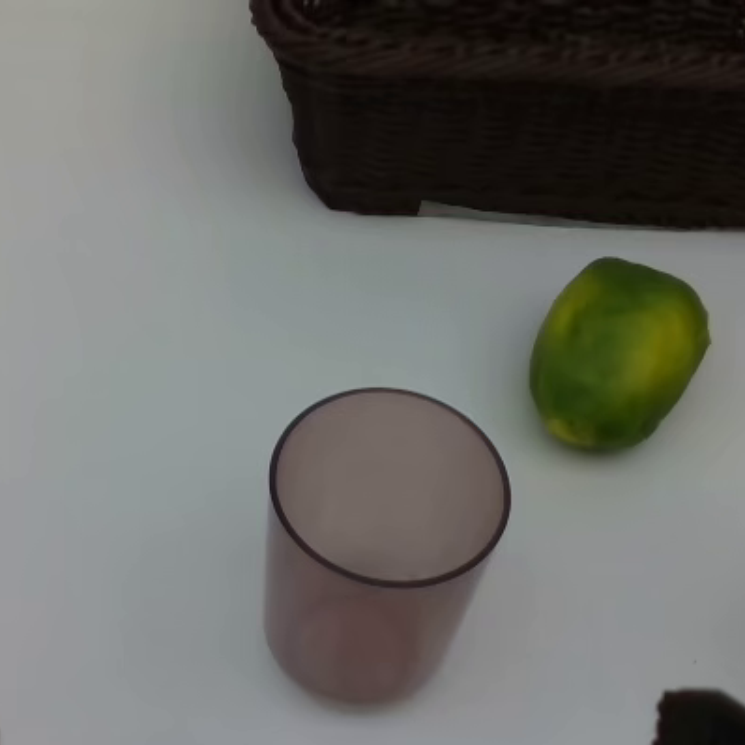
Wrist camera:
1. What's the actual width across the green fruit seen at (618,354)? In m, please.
roughly 0.060 m
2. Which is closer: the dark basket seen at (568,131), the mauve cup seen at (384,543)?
The nearer one is the mauve cup.
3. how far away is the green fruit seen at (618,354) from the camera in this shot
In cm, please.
It's 42.8 cm away.
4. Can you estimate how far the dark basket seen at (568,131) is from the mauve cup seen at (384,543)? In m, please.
Approximately 0.215 m.
